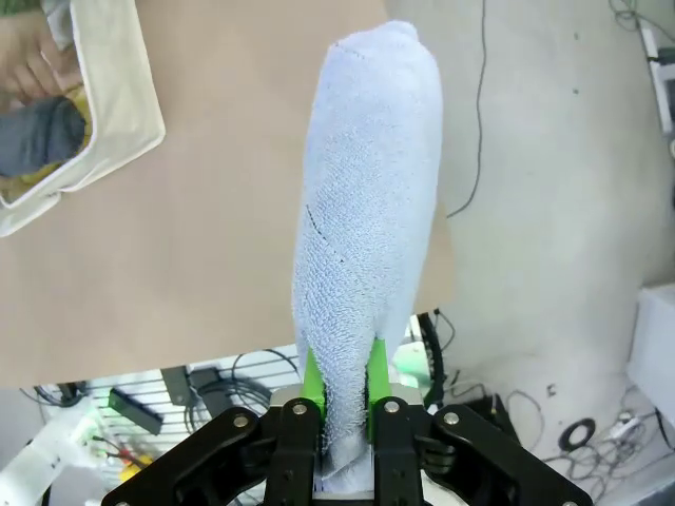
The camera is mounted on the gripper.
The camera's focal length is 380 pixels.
Question: In this picture, how far from the camera is point (101, 436) (cm)?
Answer: 79.2 cm

Question: Let me know the depth of point (12, 306). Measure in cm.
Answer: 57.2 cm

Question: Depth estimate for point (635, 167), please. Measure in cm.
Answer: 123.0 cm

Question: How far away from the viewer does point (60, 287) sit (cm)?
Answer: 54.5 cm

